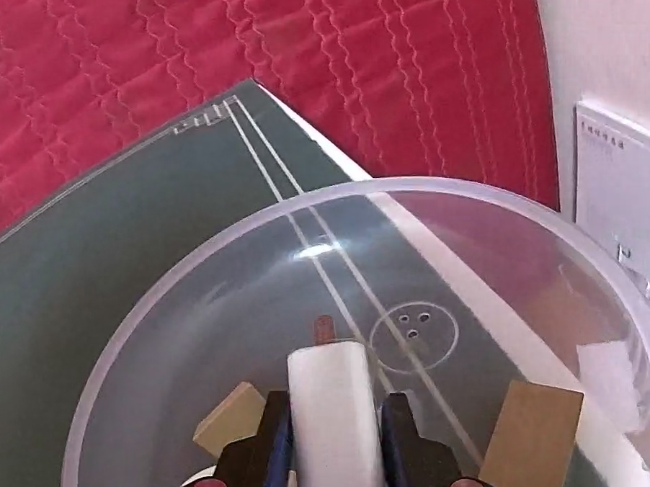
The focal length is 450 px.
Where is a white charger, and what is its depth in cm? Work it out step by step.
Location: (330, 381)
Edges: (294, 439), (379, 428)
Span in pixels = sqrt((379 - 294)**2 + (439 - 428)**2) = 86 px
Physical span ~ 2.0 cm
Distance = focal length * physical span / span in pixels = 450 * 2.0 / 86 = 10.5 cm
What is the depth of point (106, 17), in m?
0.42
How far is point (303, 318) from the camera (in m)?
0.21
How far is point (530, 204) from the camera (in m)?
0.17
